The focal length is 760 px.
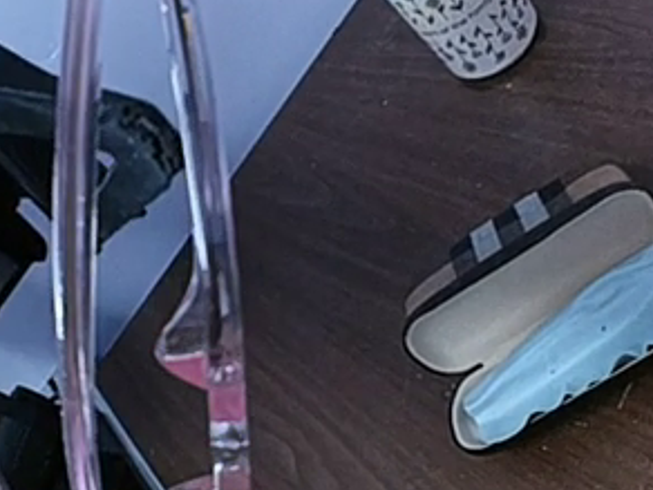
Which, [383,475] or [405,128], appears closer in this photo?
[383,475]

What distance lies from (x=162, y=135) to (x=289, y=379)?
0.440 meters

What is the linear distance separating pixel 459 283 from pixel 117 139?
29.0 cm

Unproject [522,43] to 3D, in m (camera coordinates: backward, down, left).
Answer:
(-0.563, -0.153, -0.154)

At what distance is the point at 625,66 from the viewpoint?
0.498 meters

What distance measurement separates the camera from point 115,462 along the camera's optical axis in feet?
2.038

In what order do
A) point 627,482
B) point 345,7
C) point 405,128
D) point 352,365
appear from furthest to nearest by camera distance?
1. point 345,7
2. point 405,128
3. point 352,365
4. point 627,482

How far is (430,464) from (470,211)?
182 mm

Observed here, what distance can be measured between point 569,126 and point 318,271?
0.225 meters

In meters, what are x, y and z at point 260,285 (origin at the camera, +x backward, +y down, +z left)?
(-0.645, 0.034, 0.056)

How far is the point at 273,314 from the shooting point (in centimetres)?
61.4

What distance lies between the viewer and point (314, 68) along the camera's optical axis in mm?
778

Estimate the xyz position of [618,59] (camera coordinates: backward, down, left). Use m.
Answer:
(-0.505, -0.127, -0.211)

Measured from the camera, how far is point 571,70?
53.1 centimetres

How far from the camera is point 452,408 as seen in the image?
431mm

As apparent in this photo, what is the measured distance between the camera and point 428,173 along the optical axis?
22.86 inches

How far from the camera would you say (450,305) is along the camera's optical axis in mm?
409

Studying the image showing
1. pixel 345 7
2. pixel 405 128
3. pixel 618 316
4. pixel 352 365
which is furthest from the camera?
pixel 345 7

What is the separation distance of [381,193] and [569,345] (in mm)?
246

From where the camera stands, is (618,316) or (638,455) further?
(618,316)

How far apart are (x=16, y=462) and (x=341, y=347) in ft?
0.828

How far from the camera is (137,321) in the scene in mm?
751

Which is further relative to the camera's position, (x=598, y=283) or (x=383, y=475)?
(x=383, y=475)
